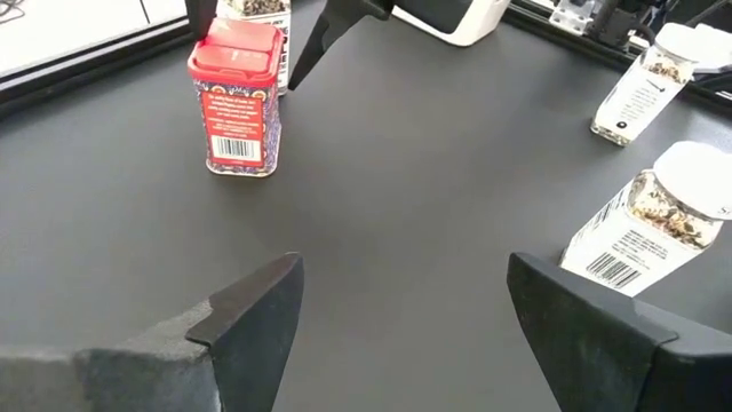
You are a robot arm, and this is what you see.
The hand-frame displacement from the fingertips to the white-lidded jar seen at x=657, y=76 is 25.1 cm right, 5.6 cm up and 26.0 cm forward.
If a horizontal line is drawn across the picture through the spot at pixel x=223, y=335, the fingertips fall above it.
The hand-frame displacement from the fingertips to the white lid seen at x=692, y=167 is 15.5 cm right, 1.2 cm up and 8.7 cm forward.
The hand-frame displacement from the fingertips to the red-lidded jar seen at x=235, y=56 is 8.7 cm left, 6.6 cm up and 13.1 cm forward.
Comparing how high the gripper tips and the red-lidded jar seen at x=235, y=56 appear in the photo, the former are lower.
